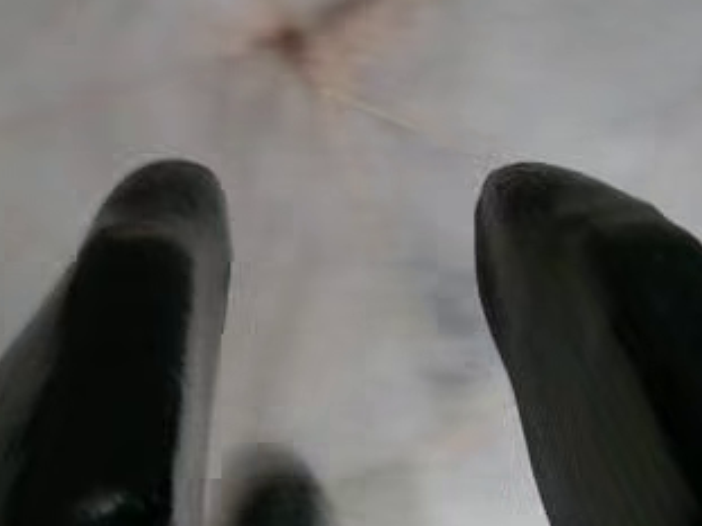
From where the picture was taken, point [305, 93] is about 68.6 cm away.
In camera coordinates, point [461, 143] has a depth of 68.8 cm.
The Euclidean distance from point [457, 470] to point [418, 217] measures 17.7 cm.
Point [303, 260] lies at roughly 66.8 cm from the camera.
